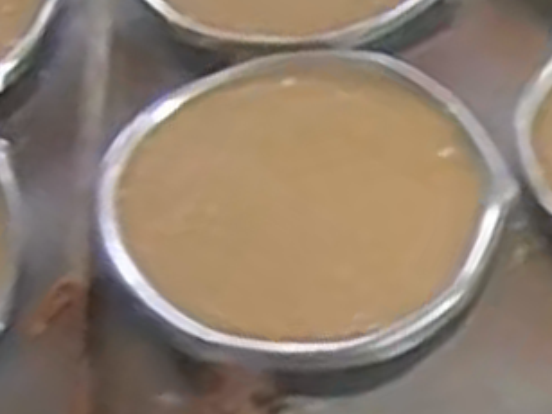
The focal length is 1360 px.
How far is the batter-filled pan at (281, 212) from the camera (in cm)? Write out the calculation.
Edge pixels: (95, 197), (516, 197)
Real span ≈ 21.4 cm
Span in pixels = 516 - 95 = 421 px
Distance = focal length * real span / span in pixels = 1360 * 21.4 / 421 = 69.1 cm
